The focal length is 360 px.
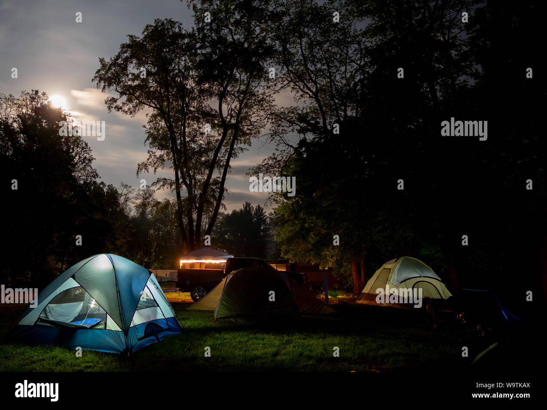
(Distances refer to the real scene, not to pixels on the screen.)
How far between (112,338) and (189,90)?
64.8 feet

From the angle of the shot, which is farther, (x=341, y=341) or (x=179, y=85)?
(x=179, y=85)

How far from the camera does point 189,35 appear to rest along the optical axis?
2299cm

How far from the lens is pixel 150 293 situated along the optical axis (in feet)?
28.9

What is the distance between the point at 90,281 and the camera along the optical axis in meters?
7.62

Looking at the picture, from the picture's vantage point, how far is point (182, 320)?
36.0 ft

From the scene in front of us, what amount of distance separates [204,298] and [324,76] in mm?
14423

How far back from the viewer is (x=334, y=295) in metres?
23.5

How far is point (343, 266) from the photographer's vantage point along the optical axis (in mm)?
23450

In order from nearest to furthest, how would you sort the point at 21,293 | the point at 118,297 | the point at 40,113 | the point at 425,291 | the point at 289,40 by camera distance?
the point at 118,297, the point at 425,291, the point at 21,293, the point at 289,40, the point at 40,113

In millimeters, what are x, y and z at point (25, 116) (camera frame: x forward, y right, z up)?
(21740, -14959, 5356)

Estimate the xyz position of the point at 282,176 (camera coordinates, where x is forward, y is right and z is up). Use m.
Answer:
(22.86, 0.57, 1.80)

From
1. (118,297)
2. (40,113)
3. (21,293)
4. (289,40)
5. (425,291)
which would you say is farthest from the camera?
(40,113)

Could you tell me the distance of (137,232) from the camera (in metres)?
61.4

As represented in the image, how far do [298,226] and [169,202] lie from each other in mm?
8385

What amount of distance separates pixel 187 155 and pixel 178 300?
9772 millimetres

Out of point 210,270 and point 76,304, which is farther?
point 210,270

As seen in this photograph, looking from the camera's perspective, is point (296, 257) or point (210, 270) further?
point (296, 257)

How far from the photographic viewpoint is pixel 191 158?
77.9 feet

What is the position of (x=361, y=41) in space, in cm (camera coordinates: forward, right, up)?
(1936, 468, 875)

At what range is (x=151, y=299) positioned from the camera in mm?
8796

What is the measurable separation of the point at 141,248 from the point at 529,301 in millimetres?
51657

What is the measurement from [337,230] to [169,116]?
13342 mm
